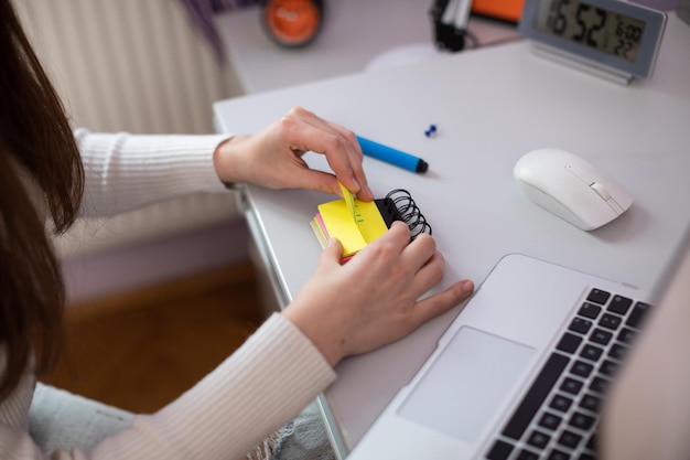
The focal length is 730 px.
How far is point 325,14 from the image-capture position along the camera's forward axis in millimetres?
1285

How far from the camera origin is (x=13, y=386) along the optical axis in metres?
0.62

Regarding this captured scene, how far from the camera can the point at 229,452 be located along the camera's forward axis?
0.62 metres

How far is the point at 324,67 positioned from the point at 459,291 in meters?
0.64

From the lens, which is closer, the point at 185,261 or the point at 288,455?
the point at 288,455

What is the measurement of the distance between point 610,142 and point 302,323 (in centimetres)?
43

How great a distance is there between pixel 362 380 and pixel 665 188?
40 cm

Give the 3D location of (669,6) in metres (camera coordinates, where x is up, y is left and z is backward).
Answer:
(0.31, -0.46, -1.02)

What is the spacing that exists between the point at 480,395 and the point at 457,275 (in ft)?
0.48

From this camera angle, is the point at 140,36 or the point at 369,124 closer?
the point at 369,124

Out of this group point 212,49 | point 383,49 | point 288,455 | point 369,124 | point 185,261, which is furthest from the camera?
point 185,261

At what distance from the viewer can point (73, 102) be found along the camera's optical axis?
55.6 inches

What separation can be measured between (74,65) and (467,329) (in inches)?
41.7

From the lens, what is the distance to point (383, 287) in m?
0.65

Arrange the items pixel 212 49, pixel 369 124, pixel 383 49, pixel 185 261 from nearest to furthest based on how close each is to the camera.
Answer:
pixel 369 124, pixel 383 49, pixel 212 49, pixel 185 261

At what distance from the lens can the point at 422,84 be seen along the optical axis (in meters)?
0.95

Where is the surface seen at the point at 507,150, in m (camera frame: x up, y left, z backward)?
(0.09, -0.19, -0.83)

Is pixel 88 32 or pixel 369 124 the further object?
pixel 88 32

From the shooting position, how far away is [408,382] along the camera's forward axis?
59cm

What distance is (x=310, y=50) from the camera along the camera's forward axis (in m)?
1.23

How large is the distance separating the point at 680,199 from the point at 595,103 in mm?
190

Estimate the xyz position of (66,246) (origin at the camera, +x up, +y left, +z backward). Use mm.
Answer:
(-34, 578, -1506)

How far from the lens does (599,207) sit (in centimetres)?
71
